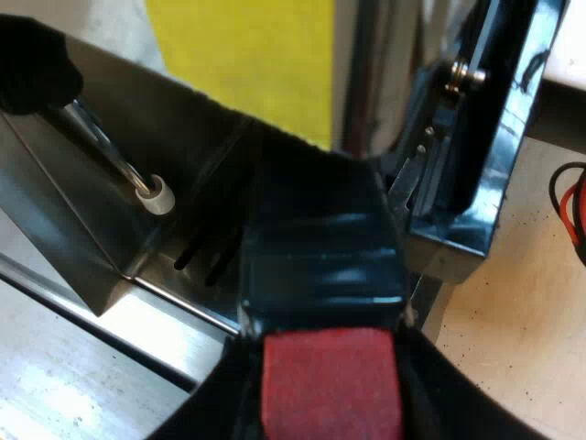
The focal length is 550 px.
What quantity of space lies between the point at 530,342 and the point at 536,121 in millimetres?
155

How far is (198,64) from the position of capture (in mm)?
73

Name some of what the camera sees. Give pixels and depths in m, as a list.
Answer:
- metal drip tray (110, 321): 0.240 m
- speckled tabletop (522, 302): 0.302 m

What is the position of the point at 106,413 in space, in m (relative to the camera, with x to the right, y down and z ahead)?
(-0.077, 0.071, 0.221)

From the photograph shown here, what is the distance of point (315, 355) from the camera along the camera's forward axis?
0.08m

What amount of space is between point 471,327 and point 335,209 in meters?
0.22

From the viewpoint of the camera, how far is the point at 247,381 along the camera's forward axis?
0.298 ft

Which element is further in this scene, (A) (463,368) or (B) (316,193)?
(A) (463,368)

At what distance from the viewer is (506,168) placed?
141mm

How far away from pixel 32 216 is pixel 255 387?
0.13 meters

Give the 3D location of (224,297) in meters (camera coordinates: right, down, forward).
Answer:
(-0.033, 0.028, 0.241)

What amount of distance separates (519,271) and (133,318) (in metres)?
0.21

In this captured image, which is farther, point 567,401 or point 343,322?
point 567,401

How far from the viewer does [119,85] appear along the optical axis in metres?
0.19

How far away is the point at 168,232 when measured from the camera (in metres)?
0.26

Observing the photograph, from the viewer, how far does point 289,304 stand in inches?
3.33

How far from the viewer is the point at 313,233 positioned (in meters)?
0.09

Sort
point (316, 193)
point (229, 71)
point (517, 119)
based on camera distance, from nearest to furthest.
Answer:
point (229, 71), point (316, 193), point (517, 119)
